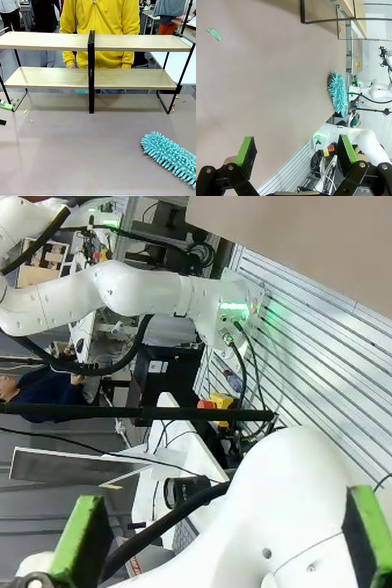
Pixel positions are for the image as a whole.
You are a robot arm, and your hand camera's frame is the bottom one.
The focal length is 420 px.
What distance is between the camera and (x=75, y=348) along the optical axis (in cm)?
281.8

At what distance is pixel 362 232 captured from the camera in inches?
22.72

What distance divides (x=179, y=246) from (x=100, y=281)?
1.714 meters

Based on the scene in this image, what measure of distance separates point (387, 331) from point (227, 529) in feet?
1.690

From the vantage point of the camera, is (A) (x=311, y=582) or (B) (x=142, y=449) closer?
(A) (x=311, y=582)

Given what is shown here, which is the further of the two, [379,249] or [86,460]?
[86,460]

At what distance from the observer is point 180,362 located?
263.4 cm

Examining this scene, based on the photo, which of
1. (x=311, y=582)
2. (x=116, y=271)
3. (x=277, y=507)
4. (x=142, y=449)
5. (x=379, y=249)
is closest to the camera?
(x=311, y=582)

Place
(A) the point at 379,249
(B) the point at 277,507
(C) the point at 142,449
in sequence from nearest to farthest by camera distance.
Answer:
(B) the point at 277,507 < (A) the point at 379,249 < (C) the point at 142,449

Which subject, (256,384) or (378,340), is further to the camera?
(256,384)

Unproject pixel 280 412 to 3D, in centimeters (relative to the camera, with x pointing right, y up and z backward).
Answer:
(19.7, -4.8, -97.1)

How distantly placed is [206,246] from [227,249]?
0.146m

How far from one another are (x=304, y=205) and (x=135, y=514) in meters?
1.213

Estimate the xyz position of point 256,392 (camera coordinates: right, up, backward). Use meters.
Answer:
(0.151, -0.002, -1.058)

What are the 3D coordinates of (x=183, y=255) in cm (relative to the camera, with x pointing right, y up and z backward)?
(-8.5, 90.0, -268.4)

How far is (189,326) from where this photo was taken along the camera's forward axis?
9.386ft

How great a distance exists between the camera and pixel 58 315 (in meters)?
0.901

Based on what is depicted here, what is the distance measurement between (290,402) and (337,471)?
583mm

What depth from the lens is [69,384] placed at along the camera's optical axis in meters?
3.124

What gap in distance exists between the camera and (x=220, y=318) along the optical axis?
1.080 m

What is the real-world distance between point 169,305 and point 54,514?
3654 millimetres

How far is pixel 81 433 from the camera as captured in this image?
4297 mm

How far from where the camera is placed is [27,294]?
858 mm
